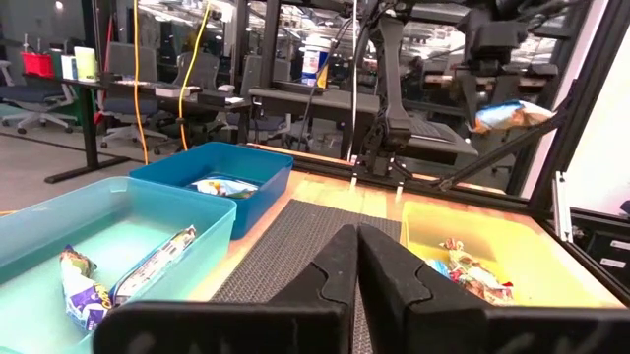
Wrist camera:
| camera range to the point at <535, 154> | 127.3 inches |
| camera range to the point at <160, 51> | 143.9 inches |
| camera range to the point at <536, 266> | 15.9 inches |
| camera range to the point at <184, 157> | 22.8 inches |
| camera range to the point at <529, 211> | 27.9 inches |
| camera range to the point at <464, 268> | 15.0 inches |
